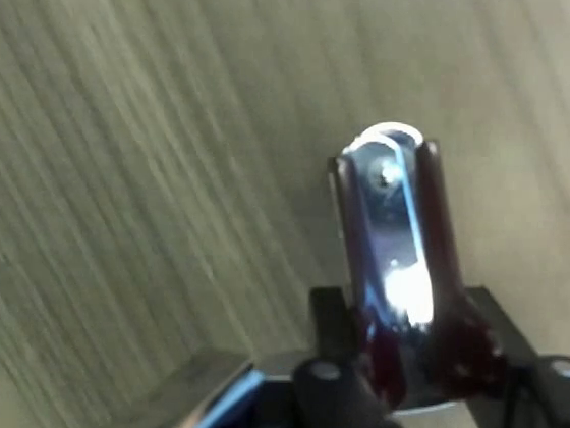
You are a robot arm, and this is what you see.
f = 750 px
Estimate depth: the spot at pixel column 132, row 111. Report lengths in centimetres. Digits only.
19.2
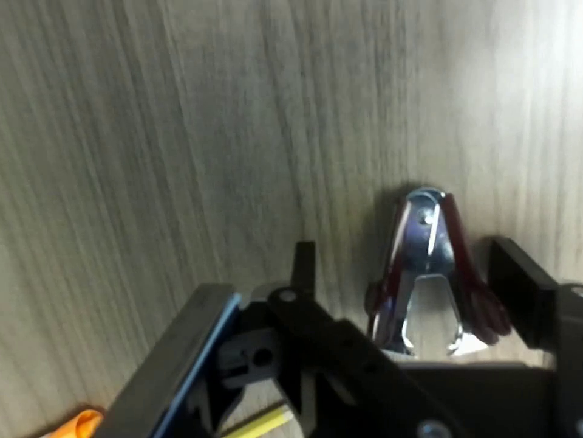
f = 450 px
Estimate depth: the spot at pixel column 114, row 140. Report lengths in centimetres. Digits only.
17.2
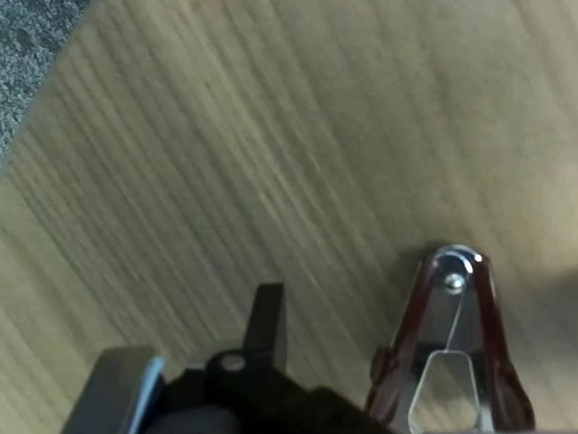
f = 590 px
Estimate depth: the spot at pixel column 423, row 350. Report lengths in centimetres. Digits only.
17.7
